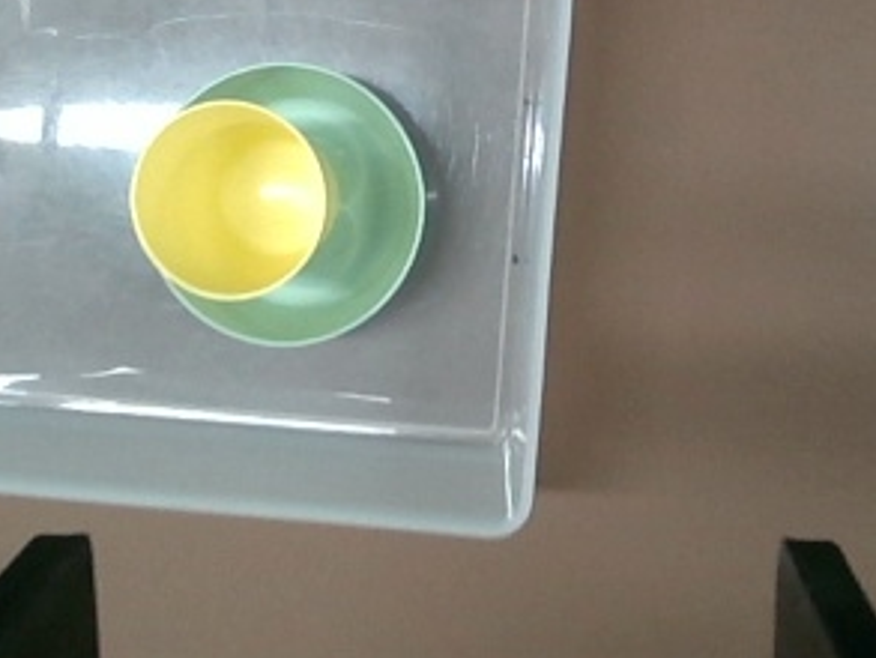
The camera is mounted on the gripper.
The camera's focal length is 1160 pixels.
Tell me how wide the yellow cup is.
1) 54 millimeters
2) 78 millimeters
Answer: 2)
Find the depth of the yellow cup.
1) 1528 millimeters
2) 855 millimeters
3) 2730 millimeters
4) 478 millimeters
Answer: 4)
